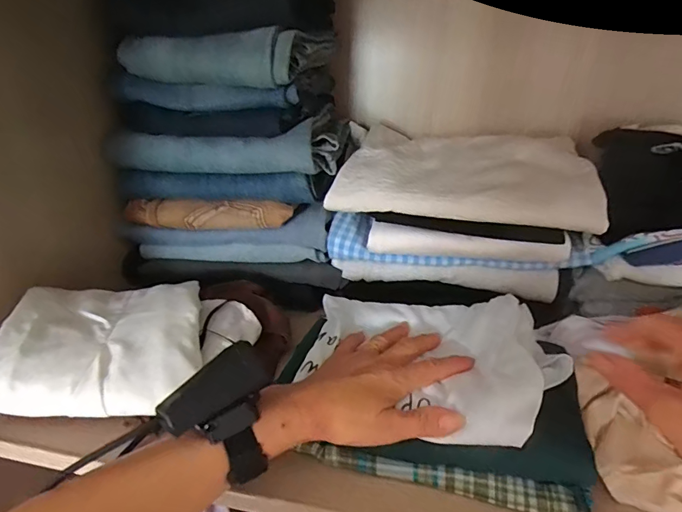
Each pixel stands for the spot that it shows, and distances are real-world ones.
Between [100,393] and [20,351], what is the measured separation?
3.21 inches

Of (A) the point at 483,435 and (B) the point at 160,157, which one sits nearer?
(A) the point at 483,435

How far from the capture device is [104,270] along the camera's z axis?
28.64 inches

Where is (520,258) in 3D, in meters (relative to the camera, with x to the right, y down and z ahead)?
(0.209, 0.003, 0.503)

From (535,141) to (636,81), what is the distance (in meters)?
0.17

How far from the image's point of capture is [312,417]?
1.005ft

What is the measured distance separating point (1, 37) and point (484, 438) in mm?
591

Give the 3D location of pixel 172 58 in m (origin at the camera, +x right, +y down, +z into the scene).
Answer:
(-0.198, -0.232, 0.509)

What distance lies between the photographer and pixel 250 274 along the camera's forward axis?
55.9 centimetres

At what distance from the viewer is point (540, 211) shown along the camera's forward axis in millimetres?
464

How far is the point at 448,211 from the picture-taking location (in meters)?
0.49

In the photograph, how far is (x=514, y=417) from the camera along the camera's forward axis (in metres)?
0.31

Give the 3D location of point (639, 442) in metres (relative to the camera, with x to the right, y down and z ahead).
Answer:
(0.241, 0.150, 0.349)

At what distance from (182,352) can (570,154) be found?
0.50 meters

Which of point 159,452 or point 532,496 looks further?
point 532,496

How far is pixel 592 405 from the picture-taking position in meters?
0.38

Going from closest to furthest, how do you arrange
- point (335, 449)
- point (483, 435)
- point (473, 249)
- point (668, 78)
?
point (483, 435) < point (335, 449) < point (473, 249) < point (668, 78)

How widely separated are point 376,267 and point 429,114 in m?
0.28

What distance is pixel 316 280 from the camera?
57.0cm

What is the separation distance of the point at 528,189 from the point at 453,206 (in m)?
0.09

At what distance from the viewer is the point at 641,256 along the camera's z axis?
18.95 inches

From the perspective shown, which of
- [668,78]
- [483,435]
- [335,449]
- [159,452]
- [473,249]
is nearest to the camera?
[159,452]

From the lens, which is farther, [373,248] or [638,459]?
[373,248]
